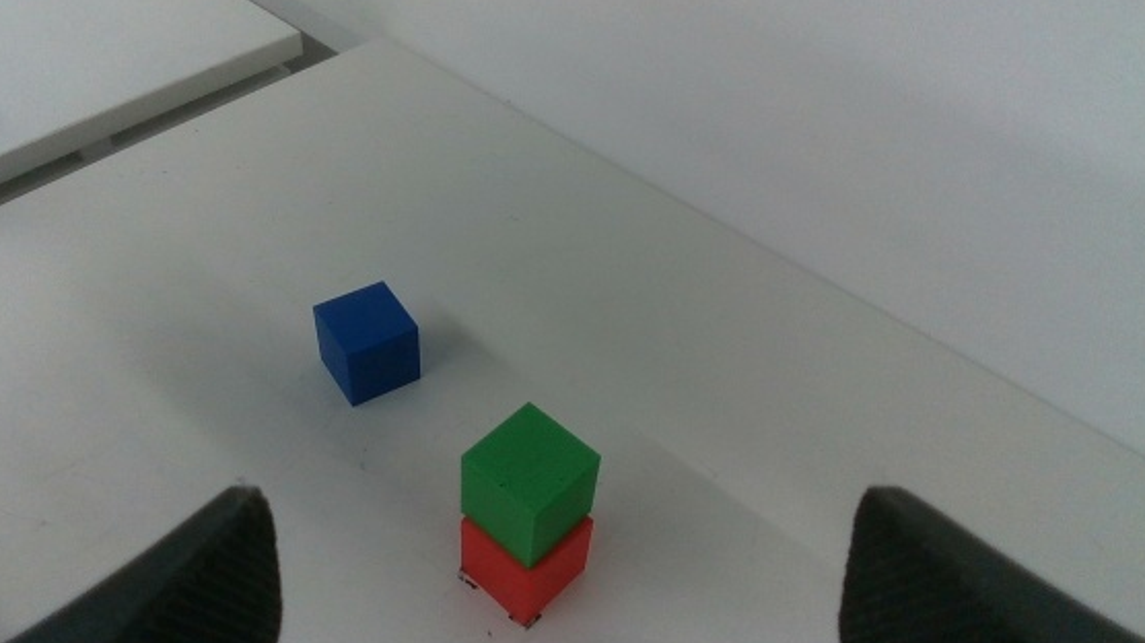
Sharing only one half of the picture, left or right, which half would mostly show the blue cube seen at (x=369, y=339)?

left

If you read the image row by row starting at the bottom edge, which of the green cube seen at (x=528, y=466) or the blue cube seen at (x=369, y=339) comes up first?

the green cube

